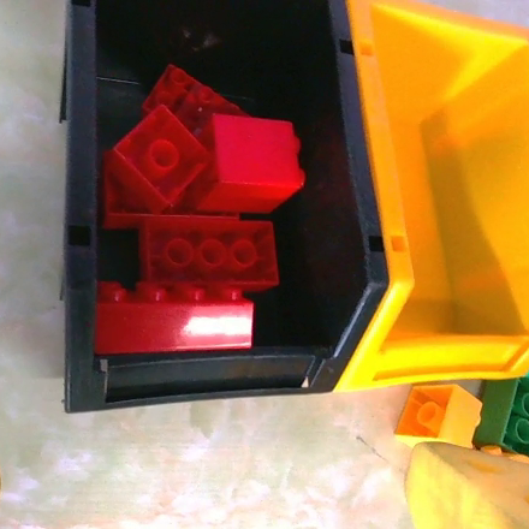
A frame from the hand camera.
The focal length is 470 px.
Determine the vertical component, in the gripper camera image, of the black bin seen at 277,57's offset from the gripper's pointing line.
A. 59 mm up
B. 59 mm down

A

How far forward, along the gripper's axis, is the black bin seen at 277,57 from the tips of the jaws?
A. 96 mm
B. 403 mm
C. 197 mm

C

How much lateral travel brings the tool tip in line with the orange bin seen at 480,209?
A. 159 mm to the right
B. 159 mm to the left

A

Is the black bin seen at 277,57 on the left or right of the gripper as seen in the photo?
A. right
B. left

A

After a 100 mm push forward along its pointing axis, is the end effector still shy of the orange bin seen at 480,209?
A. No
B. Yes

B

